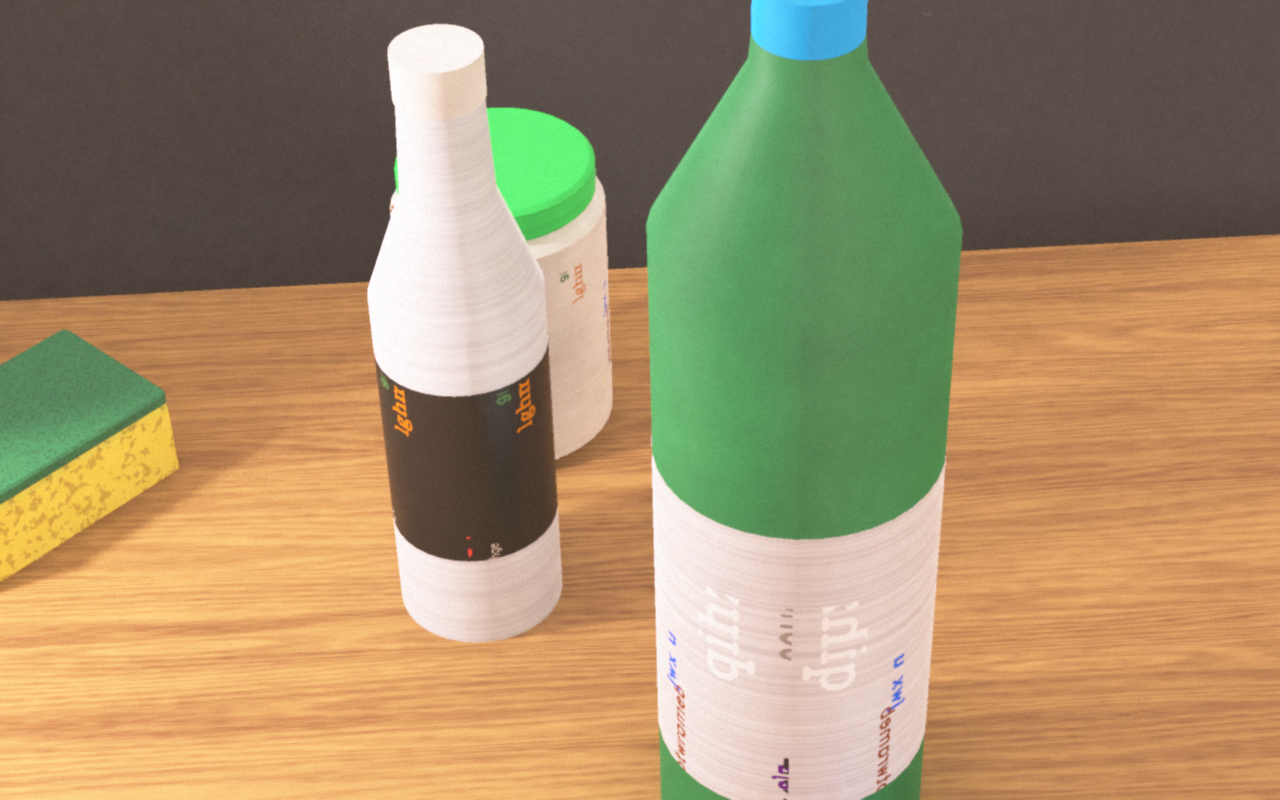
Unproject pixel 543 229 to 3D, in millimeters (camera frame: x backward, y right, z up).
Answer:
(-878, -35, 63)

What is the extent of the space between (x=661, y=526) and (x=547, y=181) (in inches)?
8.24

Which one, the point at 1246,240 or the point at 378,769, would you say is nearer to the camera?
the point at 378,769

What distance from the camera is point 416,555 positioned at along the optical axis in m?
0.85

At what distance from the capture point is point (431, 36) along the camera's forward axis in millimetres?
756

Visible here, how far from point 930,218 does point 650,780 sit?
26.0 cm

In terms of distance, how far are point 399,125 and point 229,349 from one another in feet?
0.91

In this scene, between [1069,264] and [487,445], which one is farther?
[1069,264]

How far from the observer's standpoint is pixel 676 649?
0.74 metres

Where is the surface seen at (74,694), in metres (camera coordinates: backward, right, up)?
(-0.856, -0.203, -0.105)

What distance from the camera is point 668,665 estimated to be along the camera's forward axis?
749mm

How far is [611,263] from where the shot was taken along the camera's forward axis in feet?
3.66

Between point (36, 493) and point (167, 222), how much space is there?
22.4cm

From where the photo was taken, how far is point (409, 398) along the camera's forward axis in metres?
0.81

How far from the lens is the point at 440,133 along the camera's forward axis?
753 millimetres

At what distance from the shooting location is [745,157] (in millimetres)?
630

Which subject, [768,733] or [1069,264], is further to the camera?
[1069,264]

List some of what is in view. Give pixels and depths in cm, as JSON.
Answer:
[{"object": "bottle", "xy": [799, 426], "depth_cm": 65.5}]
